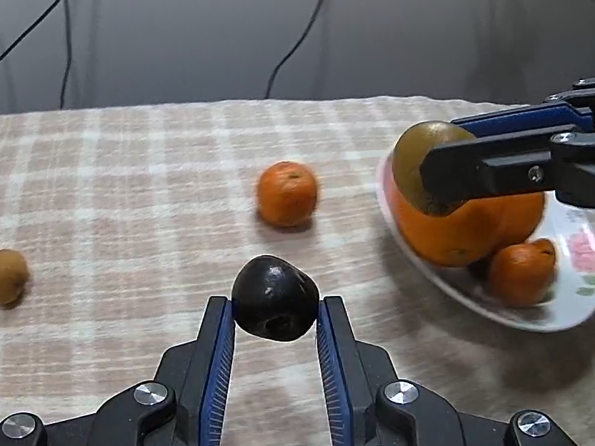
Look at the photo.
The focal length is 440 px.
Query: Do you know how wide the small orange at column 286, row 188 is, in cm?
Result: around 3.6 cm
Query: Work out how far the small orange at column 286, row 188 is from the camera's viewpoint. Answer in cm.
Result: around 24.9 cm
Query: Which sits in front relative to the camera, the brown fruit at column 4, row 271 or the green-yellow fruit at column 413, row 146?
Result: the green-yellow fruit
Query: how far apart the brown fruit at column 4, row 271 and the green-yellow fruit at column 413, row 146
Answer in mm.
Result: around 192 mm
